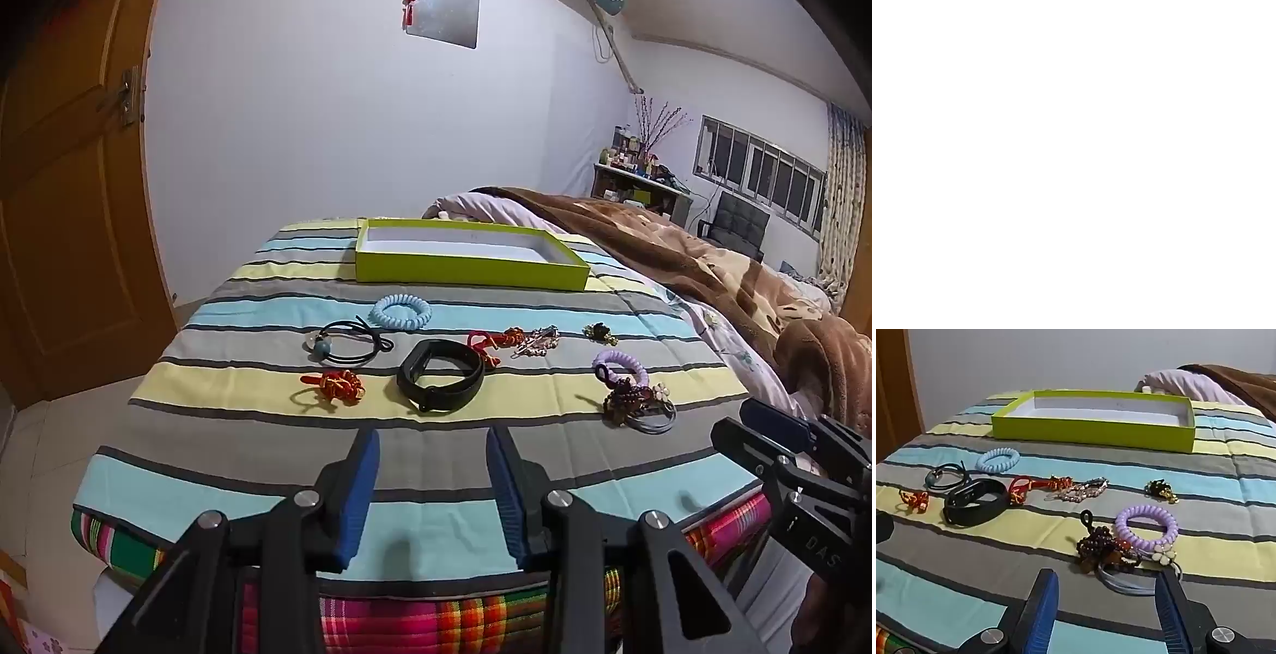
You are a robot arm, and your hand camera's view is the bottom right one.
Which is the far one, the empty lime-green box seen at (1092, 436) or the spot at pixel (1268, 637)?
the empty lime-green box seen at (1092, 436)

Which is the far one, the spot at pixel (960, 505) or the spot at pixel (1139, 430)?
the spot at pixel (1139, 430)

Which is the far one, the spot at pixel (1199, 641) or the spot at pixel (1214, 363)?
the spot at pixel (1214, 363)

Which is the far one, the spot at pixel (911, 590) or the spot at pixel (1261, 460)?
the spot at pixel (1261, 460)

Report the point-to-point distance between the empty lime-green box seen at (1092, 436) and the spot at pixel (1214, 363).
1495 mm

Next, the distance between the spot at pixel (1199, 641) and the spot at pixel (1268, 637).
117 mm

